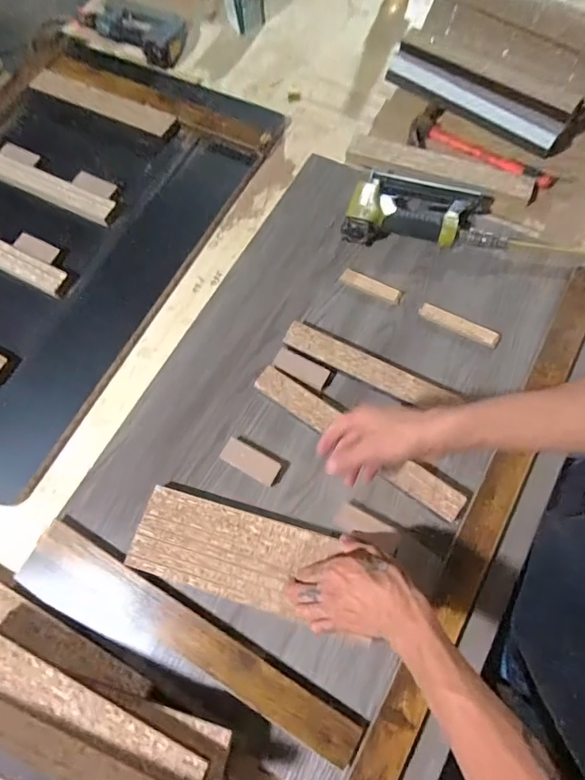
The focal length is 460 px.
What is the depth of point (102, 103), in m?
0.833
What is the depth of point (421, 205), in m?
0.684
